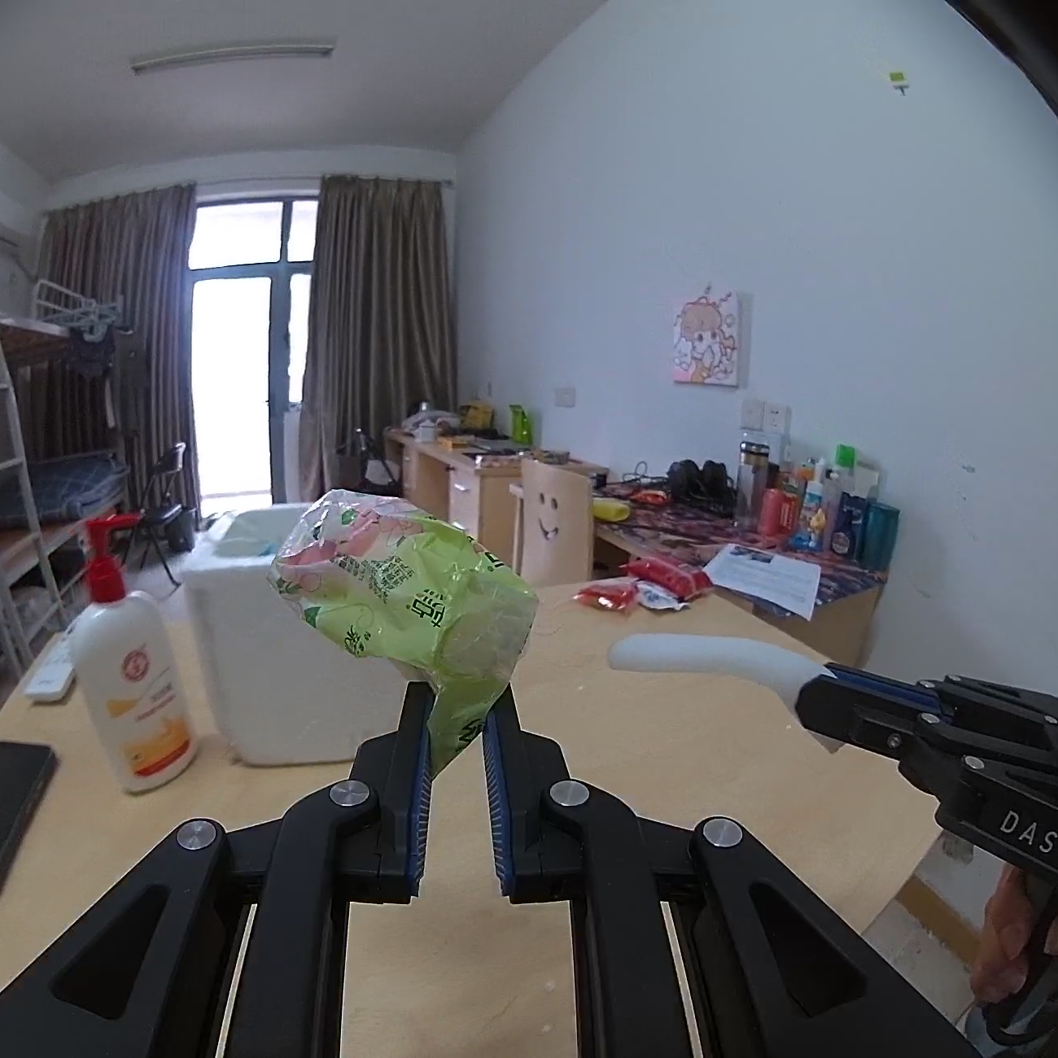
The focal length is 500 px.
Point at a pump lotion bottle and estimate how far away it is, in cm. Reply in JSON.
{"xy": [120, 648], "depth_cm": 26.7}
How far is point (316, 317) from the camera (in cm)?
321.9
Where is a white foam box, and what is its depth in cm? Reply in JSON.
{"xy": [291, 699], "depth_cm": 32.7}
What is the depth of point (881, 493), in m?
0.852
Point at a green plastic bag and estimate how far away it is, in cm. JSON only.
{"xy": [378, 574], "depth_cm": 11.7}
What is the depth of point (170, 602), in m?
2.308
